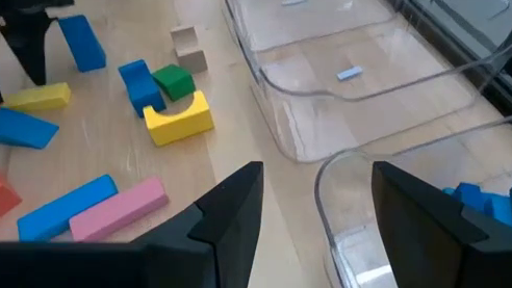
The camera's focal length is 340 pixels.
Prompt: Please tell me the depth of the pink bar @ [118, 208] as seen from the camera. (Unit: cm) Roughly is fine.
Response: Roughly 28 cm from the viewpoint.

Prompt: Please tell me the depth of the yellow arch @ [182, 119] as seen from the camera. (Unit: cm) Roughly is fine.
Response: Roughly 32 cm from the viewpoint.

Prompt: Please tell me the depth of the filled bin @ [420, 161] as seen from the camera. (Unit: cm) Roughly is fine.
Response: Roughly 32 cm from the viewpoint.

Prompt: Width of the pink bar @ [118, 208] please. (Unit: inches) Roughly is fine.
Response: Maybe 1 in.

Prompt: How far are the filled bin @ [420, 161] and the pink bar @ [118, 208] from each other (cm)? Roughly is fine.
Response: Approximately 27 cm.

